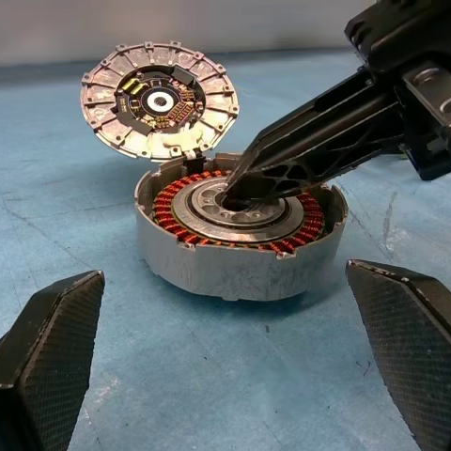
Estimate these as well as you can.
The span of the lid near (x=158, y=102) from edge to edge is 9 cm.
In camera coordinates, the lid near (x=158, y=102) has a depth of 22 cm.
